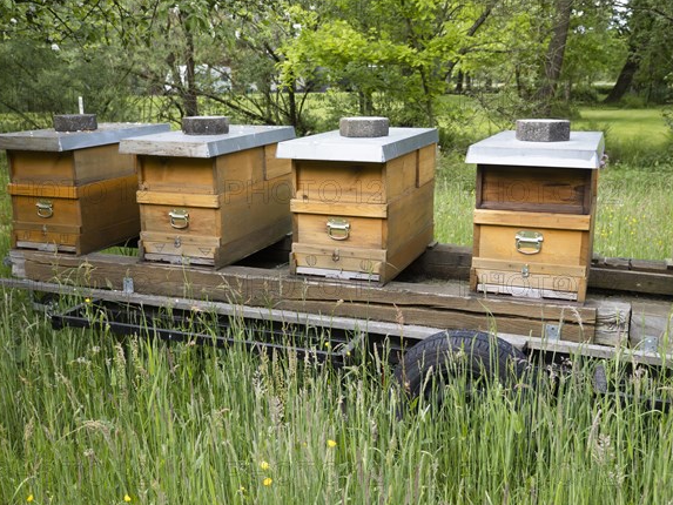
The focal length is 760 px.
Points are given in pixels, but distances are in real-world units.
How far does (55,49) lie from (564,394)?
952 centimetres

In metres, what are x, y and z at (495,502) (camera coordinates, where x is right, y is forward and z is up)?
(0.49, 2.33, -0.77)

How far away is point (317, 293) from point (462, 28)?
26.9 feet

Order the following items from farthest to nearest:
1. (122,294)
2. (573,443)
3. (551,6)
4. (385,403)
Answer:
1. (551,6)
2. (122,294)
3. (385,403)
4. (573,443)

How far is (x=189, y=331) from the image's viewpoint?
3.39m

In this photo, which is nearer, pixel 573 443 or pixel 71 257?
pixel 573 443

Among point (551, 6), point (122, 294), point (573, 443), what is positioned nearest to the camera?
point (573, 443)

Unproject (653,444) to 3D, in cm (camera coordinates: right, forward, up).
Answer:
(100, 238, -61)

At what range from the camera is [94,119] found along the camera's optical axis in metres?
3.91

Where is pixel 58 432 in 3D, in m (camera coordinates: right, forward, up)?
(-1.07, 2.91, -0.69)

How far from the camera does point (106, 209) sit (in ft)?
12.9

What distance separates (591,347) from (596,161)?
2.19ft

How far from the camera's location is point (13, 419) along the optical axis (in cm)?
329

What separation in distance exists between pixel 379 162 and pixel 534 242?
0.68 m

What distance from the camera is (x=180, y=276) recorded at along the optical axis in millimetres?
3485

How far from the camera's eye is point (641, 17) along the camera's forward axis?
1235cm

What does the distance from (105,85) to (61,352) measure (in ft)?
25.7

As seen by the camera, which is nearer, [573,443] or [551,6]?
[573,443]

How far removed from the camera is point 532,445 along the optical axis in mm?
2582

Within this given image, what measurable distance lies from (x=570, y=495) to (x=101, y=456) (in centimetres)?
157

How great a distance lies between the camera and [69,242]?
3.77 meters

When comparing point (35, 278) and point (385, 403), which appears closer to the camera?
point (385, 403)

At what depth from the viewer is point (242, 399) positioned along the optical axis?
3.12 meters
